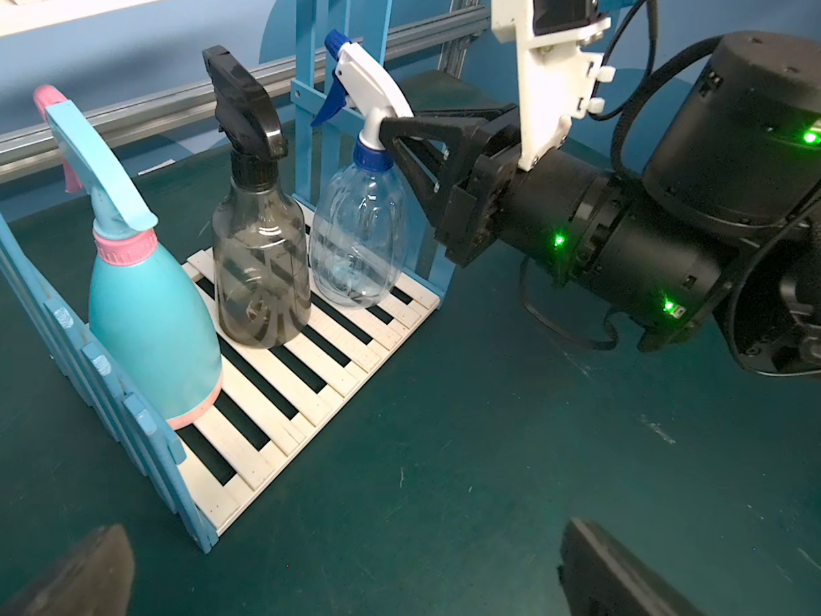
To bring the tool in line with the light blue spray bottle at pixel x=147, y=311, nudge it left.
Counting only the direction the gripper points, the light blue spray bottle at pixel x=147, y=311 is ahead of the jaw tips by 152 millimetres.
